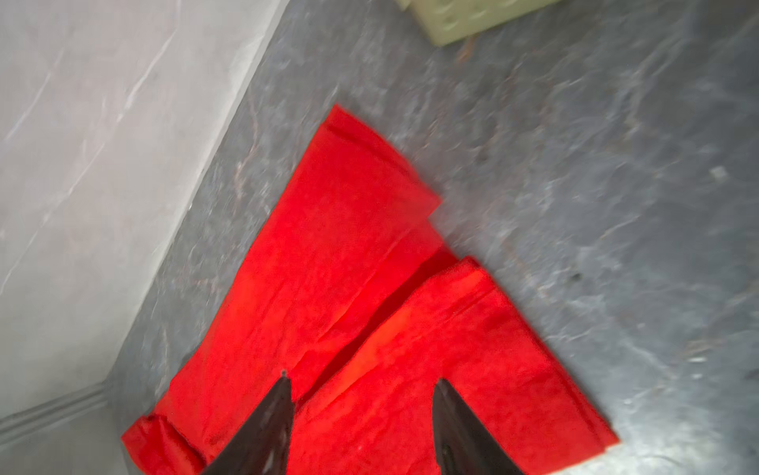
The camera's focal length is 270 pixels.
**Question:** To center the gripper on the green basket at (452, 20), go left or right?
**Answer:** right

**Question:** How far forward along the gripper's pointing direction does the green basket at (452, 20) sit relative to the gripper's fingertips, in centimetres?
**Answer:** about 11.9 centimetres

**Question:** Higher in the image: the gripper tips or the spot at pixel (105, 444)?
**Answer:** the gripper tips

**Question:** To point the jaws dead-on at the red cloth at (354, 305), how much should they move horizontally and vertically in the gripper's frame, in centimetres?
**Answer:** left 0.6 centimetres / down 5.7 centimetres

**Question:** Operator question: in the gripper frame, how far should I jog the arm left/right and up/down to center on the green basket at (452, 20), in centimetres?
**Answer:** right 5.1 centimetres / up 12.1 centimetres

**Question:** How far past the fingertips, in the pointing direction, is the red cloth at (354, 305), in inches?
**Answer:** about 4.3 inches

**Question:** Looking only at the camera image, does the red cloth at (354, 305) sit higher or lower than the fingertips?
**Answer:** higher

